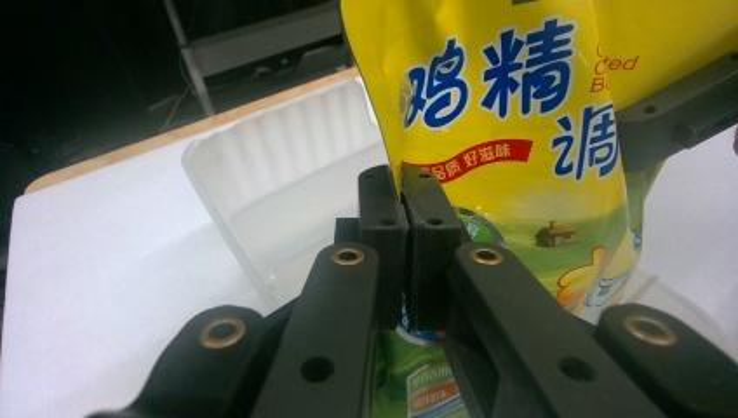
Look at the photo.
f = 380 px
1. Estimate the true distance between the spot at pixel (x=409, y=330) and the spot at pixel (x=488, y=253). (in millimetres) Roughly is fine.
30 millimetres
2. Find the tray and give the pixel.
(x=263, y=166)
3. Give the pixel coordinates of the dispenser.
no dispenser visible
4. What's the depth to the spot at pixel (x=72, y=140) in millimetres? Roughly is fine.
1545 millimetres
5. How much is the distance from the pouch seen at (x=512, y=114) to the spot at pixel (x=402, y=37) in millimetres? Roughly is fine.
35 millimetres
